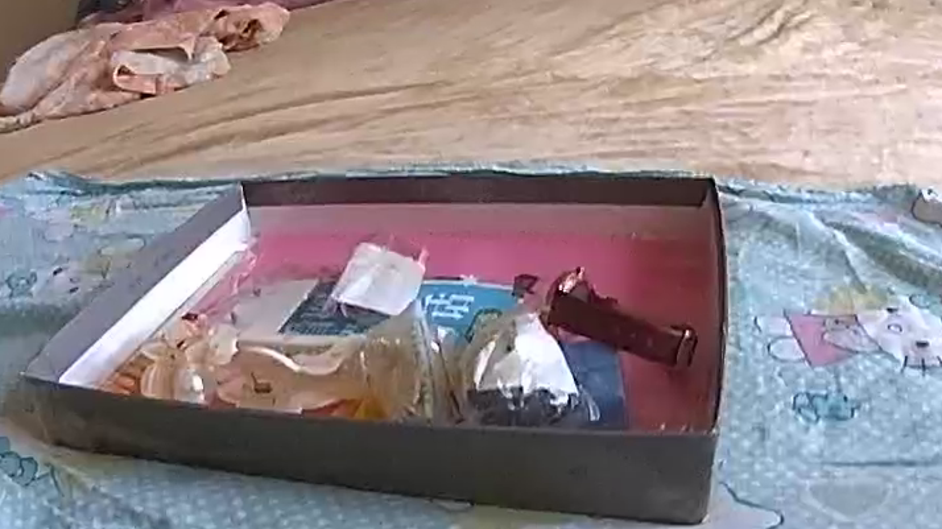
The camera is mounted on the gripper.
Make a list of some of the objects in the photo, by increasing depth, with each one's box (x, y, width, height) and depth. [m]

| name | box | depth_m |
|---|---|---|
| grey shallow box | [24, 174, 703, 350] | 0.264 |
| clear plastic bag | [454, 306, 142, 121] | 0.277 |
| clear plastic bag | [117, 303, 336, 119] | 0.319 |
| brown watch | [513, 268, 185, 103] | 0.335 |

